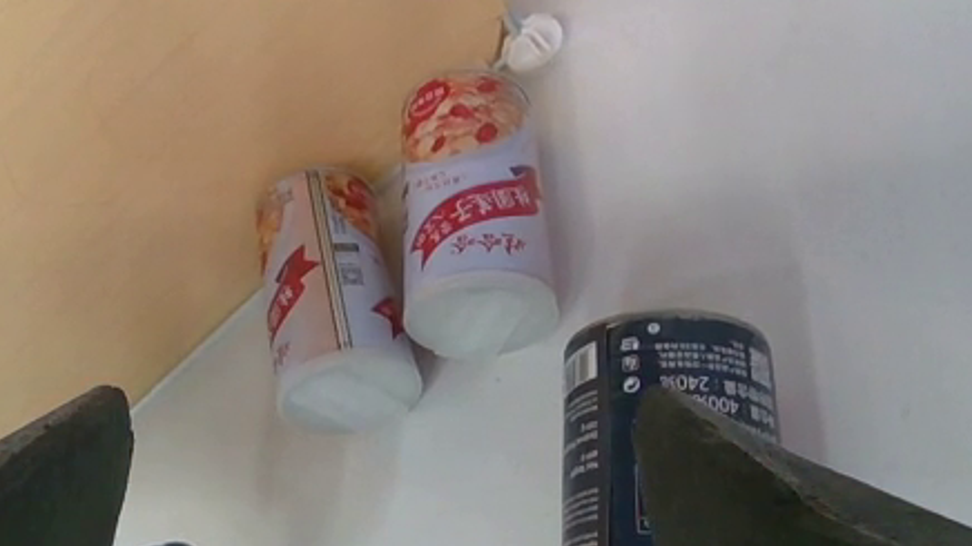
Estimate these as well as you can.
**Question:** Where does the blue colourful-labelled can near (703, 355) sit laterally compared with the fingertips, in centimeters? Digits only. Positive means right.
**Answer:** 10.4

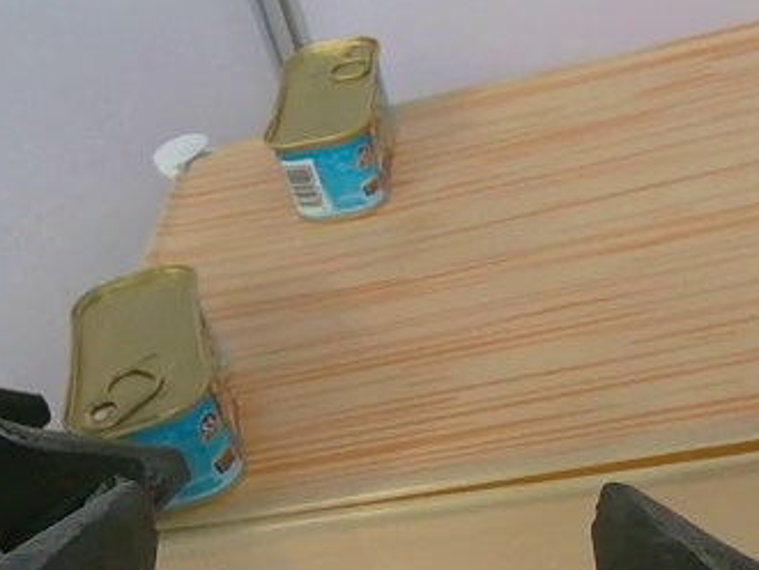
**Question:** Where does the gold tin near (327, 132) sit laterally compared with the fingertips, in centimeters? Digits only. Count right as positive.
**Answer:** -2.4

